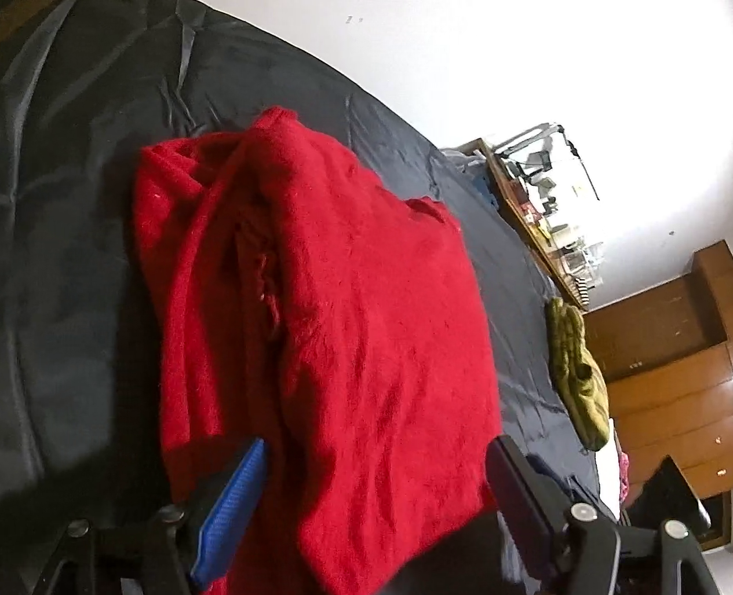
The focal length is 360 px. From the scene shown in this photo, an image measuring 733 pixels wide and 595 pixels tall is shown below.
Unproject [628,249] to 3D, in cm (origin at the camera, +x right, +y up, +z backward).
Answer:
(242.6, 53.8, -267.9)

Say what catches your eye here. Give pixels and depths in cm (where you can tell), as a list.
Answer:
- dark sheet (37,242)
- red sweater (338,323): 13.9 cm

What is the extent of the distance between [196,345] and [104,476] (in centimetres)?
6.9

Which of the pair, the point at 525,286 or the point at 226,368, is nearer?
the point at 226,368

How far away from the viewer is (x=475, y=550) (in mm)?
237

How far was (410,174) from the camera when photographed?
43.1cm

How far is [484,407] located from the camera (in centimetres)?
21.1

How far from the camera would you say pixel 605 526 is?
56mm

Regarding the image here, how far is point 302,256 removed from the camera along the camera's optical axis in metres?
0.138

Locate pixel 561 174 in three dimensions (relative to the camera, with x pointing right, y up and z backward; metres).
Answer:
(1.257, 0.851, -2.004)

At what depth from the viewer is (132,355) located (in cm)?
13.2

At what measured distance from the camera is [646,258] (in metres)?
2.761

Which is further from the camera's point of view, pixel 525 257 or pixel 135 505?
pixel 525 257

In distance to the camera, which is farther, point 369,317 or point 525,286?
point 525,286

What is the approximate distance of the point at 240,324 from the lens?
0.137 metres

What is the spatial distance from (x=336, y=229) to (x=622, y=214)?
3.015m

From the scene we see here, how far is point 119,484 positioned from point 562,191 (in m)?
2.636

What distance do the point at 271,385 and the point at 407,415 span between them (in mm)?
69
